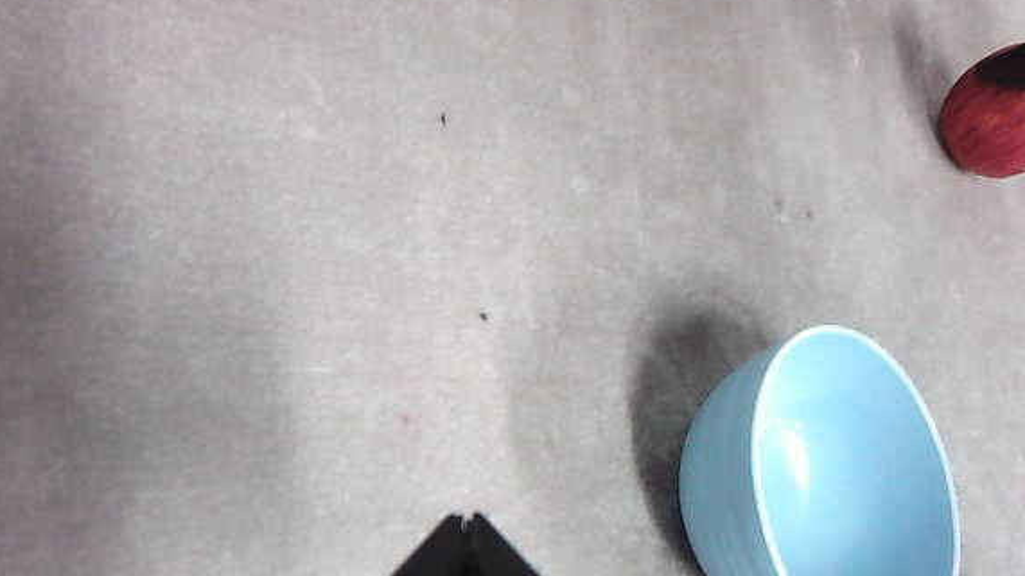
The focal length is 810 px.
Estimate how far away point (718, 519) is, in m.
0.27
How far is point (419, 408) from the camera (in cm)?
25.5
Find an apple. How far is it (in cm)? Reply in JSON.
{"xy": [984, 110], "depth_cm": 47.5}
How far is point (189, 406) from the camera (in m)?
0.22
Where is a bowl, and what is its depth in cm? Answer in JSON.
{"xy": [823, 497], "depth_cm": 34.3}
